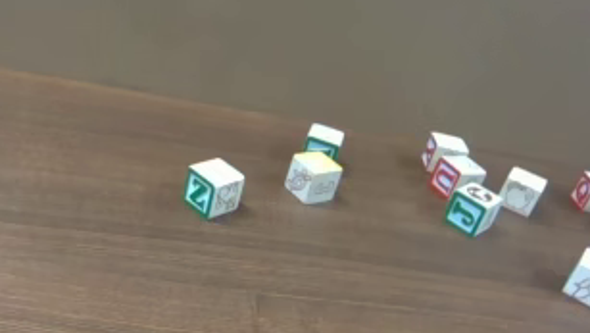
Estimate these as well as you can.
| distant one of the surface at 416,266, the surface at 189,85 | The surface at 189,85. |
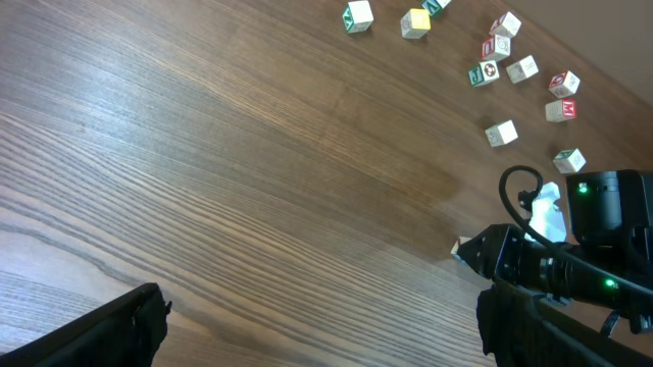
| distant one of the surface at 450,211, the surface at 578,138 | The surface at 578,138. |
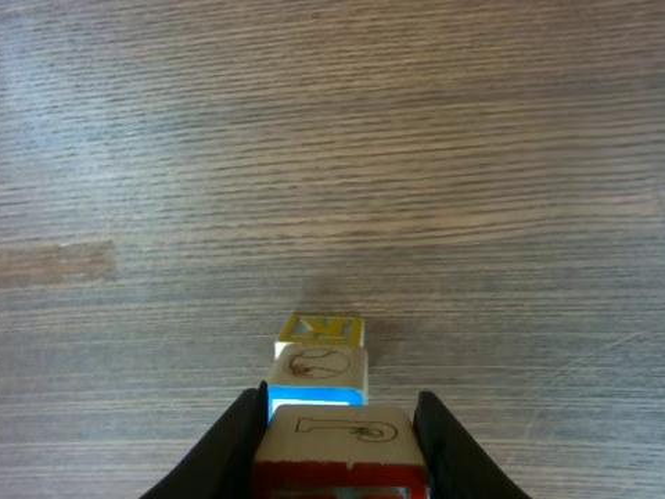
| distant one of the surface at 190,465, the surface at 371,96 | The surface at 371,96. |
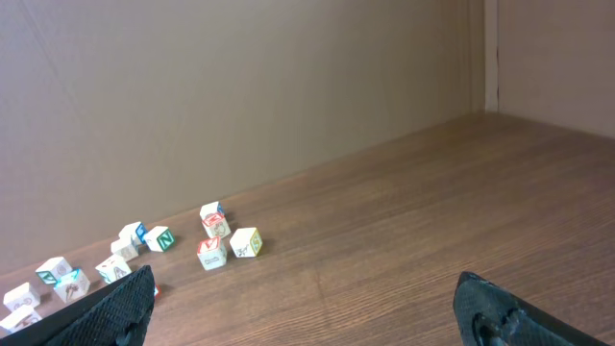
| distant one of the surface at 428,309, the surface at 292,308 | The surface at 292,308. |
